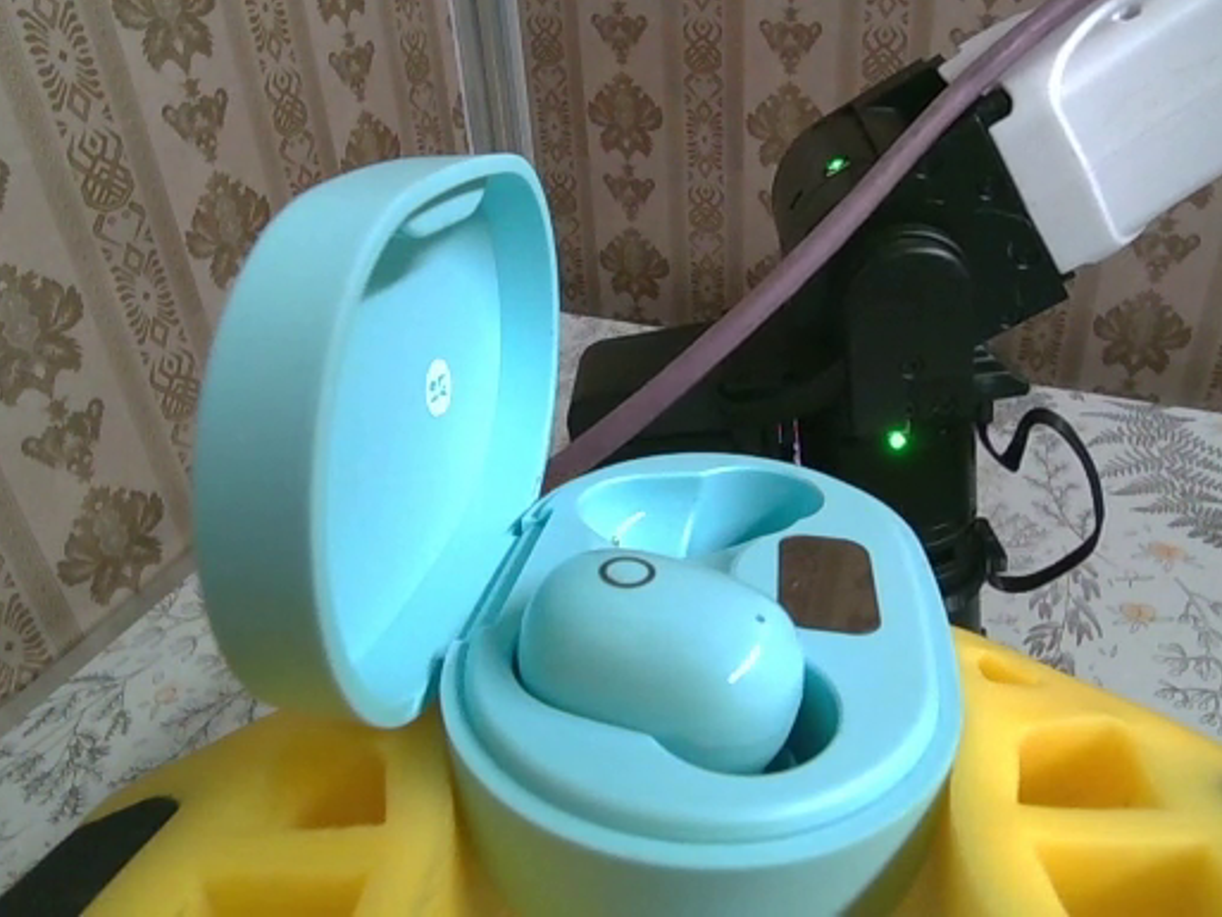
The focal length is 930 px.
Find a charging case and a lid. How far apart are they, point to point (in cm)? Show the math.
Charging case: at (379, 541), depth ≈ 8.2 cm
Lid: at (379, 387), depth ≈ 8.3 cm
Difference across the image ≈ 1.4 cm
Depth difference = 8.3 - 8.2 = 0.1 cm
Total distance = √(difference across the image² + depth difference²) = √(1.4² + 0.1²) = 1.4 cm
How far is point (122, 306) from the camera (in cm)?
51.4
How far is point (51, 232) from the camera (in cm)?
47.1
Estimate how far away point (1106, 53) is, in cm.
22.1
